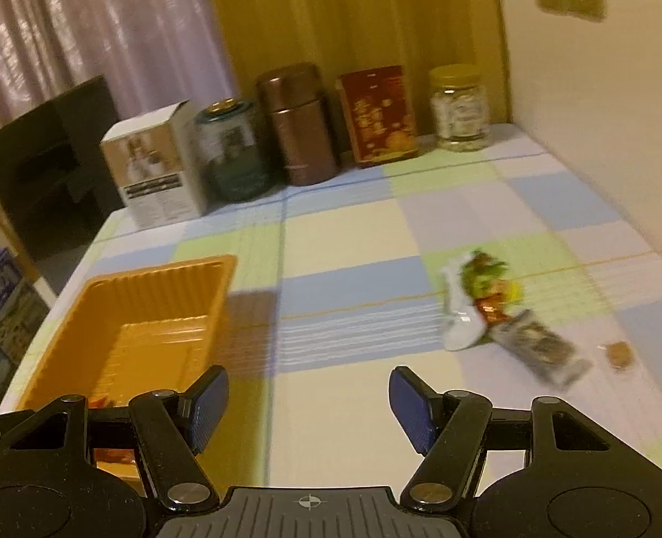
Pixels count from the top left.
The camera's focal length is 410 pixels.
Q: From the camera's viewpoint, is the surface at 446,153 closer in than the surface at 341,373? Answer yes or no.
A: no
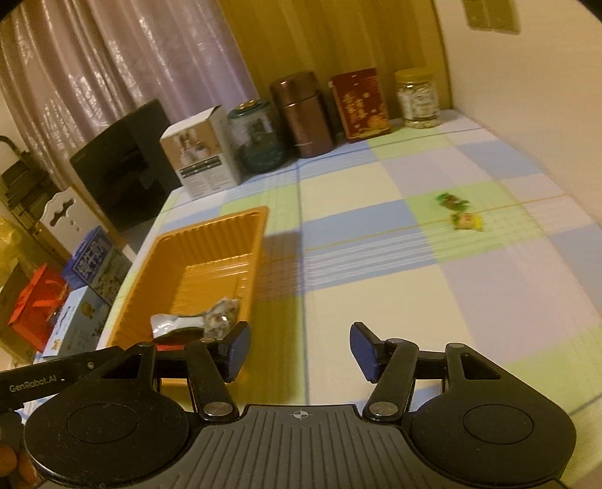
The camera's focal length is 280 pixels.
Q: From the camera's viewpoint, is the surface at 215,99 closer in than the surface at 370,199? Answer yes or no.
A: no
